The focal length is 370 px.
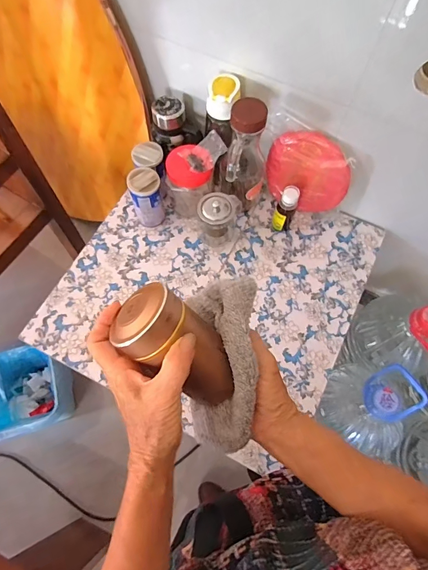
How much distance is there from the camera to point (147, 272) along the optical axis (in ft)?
2.618

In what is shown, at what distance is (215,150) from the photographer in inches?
28.99

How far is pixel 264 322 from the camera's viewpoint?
2.492ft

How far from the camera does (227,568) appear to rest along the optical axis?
1.060 ft

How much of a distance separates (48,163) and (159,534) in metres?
1.217

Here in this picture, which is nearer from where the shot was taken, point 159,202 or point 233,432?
point 233,432

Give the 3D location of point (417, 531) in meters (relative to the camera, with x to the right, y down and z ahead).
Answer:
(0.171, 0.207, 0.304)

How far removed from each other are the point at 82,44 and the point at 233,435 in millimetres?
801

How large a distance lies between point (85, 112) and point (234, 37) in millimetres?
429

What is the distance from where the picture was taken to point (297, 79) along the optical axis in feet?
2.182

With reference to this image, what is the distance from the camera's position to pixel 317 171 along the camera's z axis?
2.495 feet

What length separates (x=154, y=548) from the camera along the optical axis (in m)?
0.291

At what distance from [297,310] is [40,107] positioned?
85.0cm

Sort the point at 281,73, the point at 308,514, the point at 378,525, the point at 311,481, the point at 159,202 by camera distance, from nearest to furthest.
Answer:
the point at 378,525 < the point at 311,481 < the point at 308,514 < the point at 281,73 < the point at 159,202

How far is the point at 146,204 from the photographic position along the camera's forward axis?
767mm

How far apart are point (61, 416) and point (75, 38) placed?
895 millimetres

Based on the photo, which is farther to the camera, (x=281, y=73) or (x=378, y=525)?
(x=281, y=73)

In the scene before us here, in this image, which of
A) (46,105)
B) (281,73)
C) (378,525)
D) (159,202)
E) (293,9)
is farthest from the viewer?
(46,105)

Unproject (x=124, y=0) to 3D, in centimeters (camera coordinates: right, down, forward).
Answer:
(-16.6, -52.7, 70.7)

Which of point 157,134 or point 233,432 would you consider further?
point 157,134

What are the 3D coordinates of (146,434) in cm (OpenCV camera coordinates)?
(-5.4, 11.9, 28.7)

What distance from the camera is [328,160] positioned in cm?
72.9

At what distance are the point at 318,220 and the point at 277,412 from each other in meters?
0.609
